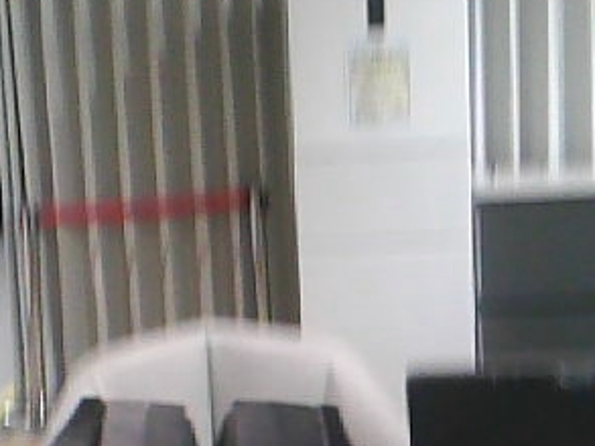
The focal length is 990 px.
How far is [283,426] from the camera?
4.20 inches

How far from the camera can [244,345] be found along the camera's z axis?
4.115 ft

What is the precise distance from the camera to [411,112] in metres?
3.41

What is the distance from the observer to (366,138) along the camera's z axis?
3.42 meters

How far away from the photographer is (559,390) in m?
0.85

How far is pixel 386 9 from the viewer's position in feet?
11.09

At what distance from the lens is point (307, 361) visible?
1.23 meters
